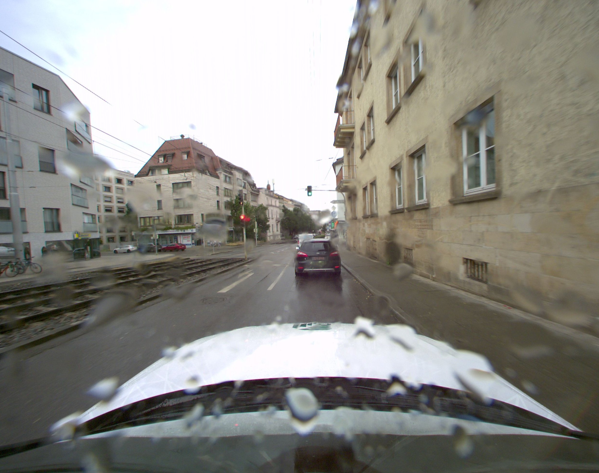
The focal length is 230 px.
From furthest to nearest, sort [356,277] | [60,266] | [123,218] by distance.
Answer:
[123,218], [60,266], [356,277]

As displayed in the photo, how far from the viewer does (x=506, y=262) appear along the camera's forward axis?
4.02 meters

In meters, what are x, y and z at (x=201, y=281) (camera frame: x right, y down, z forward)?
(-3.55, 1.63, 8.72)

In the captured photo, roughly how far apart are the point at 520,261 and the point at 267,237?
68995 millimetres

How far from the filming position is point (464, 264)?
5.23 m

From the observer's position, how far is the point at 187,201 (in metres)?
46.8

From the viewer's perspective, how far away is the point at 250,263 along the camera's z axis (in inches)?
574

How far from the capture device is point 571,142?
292 cm

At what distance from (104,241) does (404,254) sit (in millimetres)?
79354

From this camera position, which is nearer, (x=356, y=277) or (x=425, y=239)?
(x=425, y=239)

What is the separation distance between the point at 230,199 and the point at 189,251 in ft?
45.6

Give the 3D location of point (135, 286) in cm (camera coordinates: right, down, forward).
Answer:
(-632, 191, 932)

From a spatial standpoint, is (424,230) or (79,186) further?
(79,186)

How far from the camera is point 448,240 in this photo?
578 cm

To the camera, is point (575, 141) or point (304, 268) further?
point (304, 268)

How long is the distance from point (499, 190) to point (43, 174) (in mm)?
34311

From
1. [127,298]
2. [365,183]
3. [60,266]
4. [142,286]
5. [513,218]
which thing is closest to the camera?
[513,218]

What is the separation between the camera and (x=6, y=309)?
6.05 m

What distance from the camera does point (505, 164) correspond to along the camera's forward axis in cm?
393

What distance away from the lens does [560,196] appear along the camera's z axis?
3063 millimetres

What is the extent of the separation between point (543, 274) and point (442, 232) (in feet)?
8.84

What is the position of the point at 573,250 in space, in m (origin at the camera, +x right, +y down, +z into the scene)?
(3.63, 0.18, 2.96)

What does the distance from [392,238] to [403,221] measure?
1385mm
